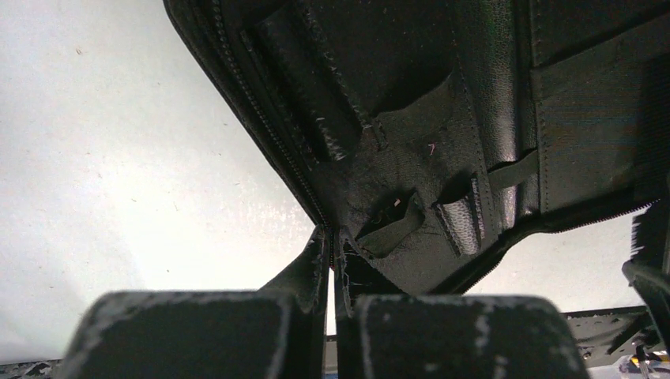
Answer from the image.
<question>Tell which is farther away: the spot at pixel [344, 80] or the spot at pixel [230, 276].</question>
<answer>the spot at pixel [230, 276]</answer>
<question>How far is the worktop at pixel [118, 174] from me, looking through this camera in centimetres?</question>
<answer>roughly 16.1 cm</answer>
<question>I'd like to know the distance between the worktop at pixel [118, 174] and the spot at pixel [344, 80]. (Unit: centimetres)</question>
<answer>roughly 11.5 cm</answer>
<question>What is the distance between the camera and the spot at pixel [286, 132] in centimetres?</question>
<answer>roughly 13.8 cm</answer>
<question>How far off is the spot at pixel [34, 120] from whoever took this picture in centimetres?</question>
<answer>roughly 14.0 cm</answer>
<question>What's the depth to the spot at pixel [152, 109] in centimetres?</question>
<answer>roughly 14.5 cm</answer>
<question>The spot at pixel [230, 276] and the spot at pixel [176, 115]: distance in centimetres?</question>
<answer>roughly 11.2 cm</answer>
<question>Is the spot at pixel [176, 115] more distant from the camera than 10 cm? (Y/N)</question>
<answer>Y</answer>
